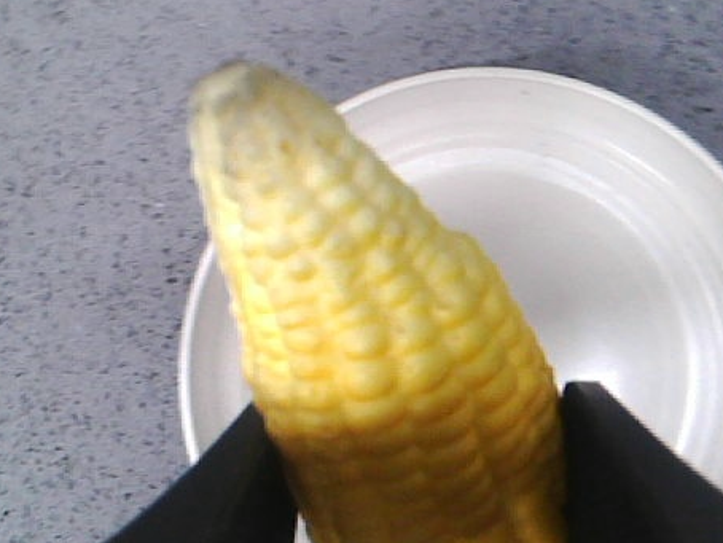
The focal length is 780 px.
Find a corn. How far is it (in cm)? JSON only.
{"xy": [397, 370], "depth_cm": 9.6}
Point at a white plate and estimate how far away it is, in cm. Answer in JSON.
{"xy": [652, 279], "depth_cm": 26.2}
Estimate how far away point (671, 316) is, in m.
0.26
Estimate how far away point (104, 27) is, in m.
0.29
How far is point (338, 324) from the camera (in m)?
0.09
